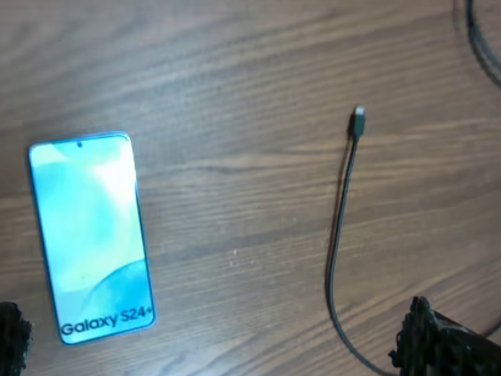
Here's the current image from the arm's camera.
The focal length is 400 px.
### How much length does the phone have? Measure in centimetres.
15.6

### Before I do anything, I need to know how wide the phone is. Measure in centimetres.
7.4

### How far does the phone lie from the point of view of this shot? Measure in centimetres.
30.2

